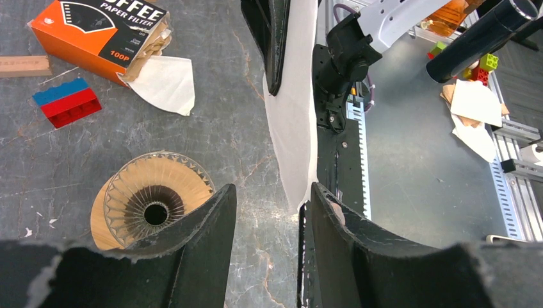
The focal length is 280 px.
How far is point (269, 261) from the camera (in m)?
0.41
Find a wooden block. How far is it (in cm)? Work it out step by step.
Position in the image: (29, 65)
Endpoints: (25, 56), (26, 76)
Apparent span = sqrt((26 - 25)^2 + (76 - 56)^2) = 20 px
Real span: about 2.9 cm
Distance from the camera = focal length * real span / apparent span = 280 * 2.9 / 20 = 40.6 cm
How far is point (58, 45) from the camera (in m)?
0.39
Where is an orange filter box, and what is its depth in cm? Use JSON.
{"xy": [100, 33], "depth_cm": 39.5}
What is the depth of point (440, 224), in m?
0.53
